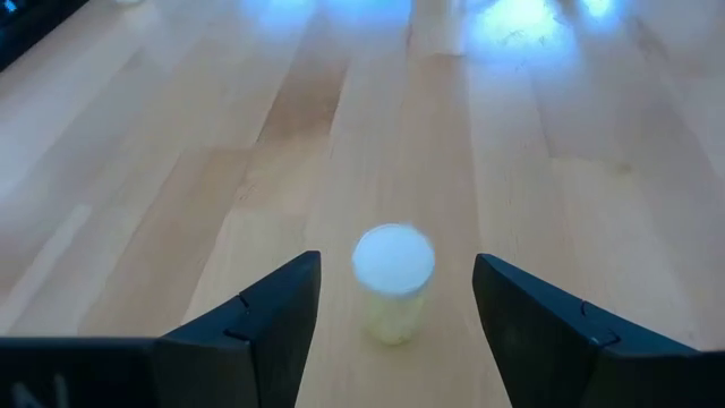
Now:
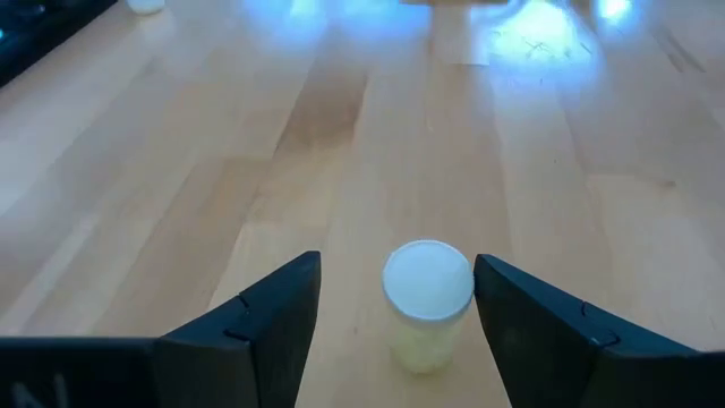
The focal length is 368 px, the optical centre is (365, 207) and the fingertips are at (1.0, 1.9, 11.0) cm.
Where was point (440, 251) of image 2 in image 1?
[405, 232]
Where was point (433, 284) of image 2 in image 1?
[399, 262]
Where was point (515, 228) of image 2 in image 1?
[483, 214]
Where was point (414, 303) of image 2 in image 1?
[382, 279]
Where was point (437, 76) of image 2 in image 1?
[415, 66]
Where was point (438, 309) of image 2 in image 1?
[403, 284]
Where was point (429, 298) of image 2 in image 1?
[396, 275]
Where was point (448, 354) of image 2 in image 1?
[414, 324]
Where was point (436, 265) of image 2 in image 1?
[402, 245]
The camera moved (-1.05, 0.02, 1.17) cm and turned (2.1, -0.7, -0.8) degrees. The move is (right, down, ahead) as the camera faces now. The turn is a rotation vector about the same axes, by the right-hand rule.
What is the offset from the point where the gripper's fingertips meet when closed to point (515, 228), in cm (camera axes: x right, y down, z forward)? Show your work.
Same point in image 1: (483, 214)
Lens distortion: small
With the camera's turn undone = (483, 214) rotated by (-2.1, 0.7, 0.8) degrees = (488, 229)
Shift in x = 488 - 515 = -27 px
Pixels from centre = 488 - 365 = 123 px
Depth = (focal length · move right - pixels from centre · move ahead) / shift = (368 · (-1.05) - 123 · 1.17) / (-27) = (-386.4 - 143.91) / (-27) = -530.31 / (-27) = 19.6 cm
Right of the camera = (x - centre x) · depth / focal length = (515 - 365) · 19.6 / 368 = 8.0 cm
Down from the camera = (y - centre y) · depth / focal length = (228 - 207) · 19.6 / 368 = 1.1 cm
Offset = (right, down, depth) - fingertips = (8.0, 1.1, 19.6) - (1.0, 1.9, 11.0) = (7.0, -0.8, 8.6) cm
Would the fingertips close on that exact spot? no
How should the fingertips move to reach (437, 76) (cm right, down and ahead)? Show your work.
Same point in image 1: (415, 66)
Lens distortion: small
With the camera's turn undone = (415, 66) rotated by (-2.1, 0.7, 0.8) degrees = (421, 82)
Shift in x = 421 - 437 = -16 px
Pixels from centre = 421 - 365 = 56 px
Depth = (focal length · move right - pixels from centre · move ahead) / shift = (368 · (-1.05) - 56 · 1.17) / (-16) = (-386.4 - 65.52) / (-16) = -451.92 / (-16) = 28.2 cm
Right of the camera = (x - centre x) · depth / focal length = (437 - 365) · 28.2 / 368 = 5.5 cm
Down from the camera = (y - centre y) · depth / focal length = (76 - 207) · 28.2 / 368 = -10.0 cm
Offset = (right, down, depth) - fingertips = (5.5, -10.0, 28.2) - (1.0, 1.9, 11.0) = (4.5, -11.9, 17.2) cm
Would the fingertips close on that exact spot? no
